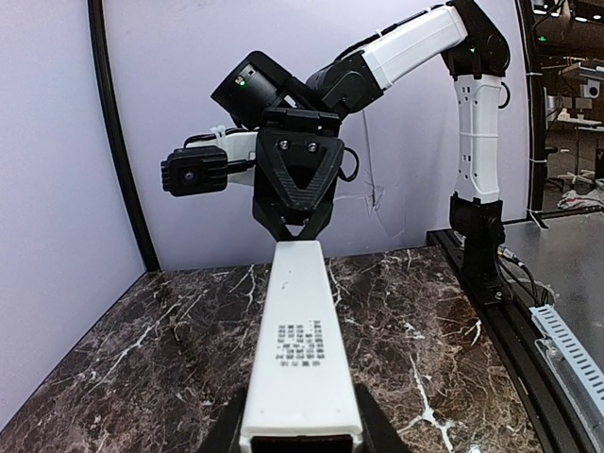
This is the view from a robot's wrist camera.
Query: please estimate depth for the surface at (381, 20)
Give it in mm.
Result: 570 millimetres.
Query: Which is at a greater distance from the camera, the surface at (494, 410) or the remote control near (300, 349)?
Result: The surface at (494, 410).
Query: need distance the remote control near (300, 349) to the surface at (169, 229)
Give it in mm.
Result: 791 millimetres.
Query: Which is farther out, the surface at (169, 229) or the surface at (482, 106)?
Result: The surface at (169, 229).
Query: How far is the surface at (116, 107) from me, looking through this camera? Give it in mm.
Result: 707 millimetres.
